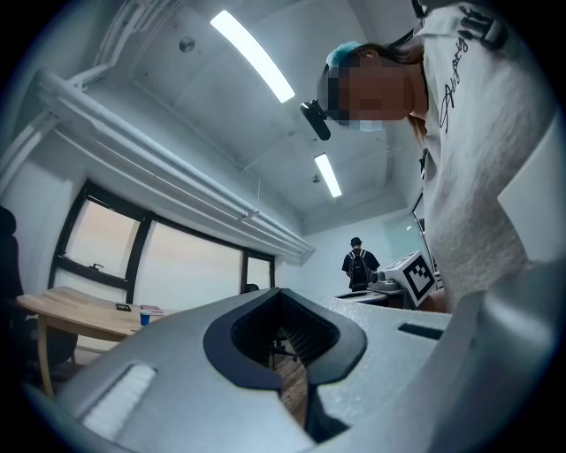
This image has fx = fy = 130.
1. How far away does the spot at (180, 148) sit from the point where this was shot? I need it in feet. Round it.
~5 feet
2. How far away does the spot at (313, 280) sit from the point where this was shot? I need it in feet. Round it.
~11 feet
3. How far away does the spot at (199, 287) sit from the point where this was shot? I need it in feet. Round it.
~5 feet
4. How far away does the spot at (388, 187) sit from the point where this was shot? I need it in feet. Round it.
~10 feet
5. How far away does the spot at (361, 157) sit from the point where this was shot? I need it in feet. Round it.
~8 feet
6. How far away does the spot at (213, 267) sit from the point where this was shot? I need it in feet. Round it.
~6 feet
